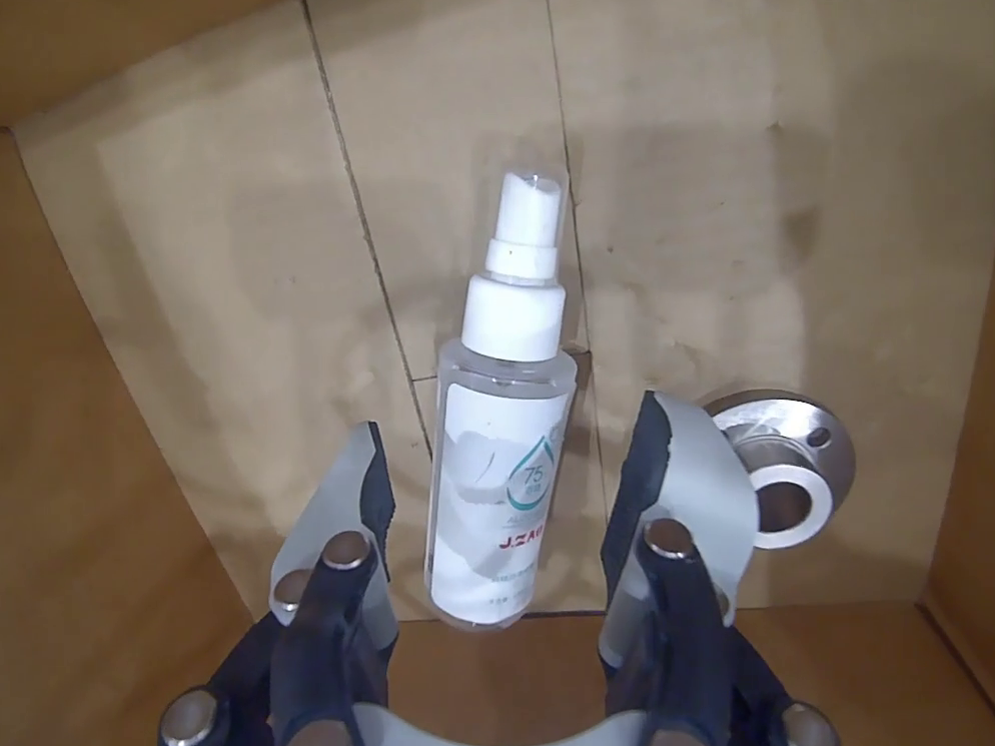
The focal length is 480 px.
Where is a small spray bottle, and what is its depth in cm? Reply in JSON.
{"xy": [509, 383], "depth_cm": 10.8}
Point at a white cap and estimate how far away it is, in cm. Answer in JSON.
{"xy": [513, 319], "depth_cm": 10.6}
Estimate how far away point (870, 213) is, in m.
0.118
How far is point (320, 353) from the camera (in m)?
0.167
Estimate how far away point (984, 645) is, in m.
0.126
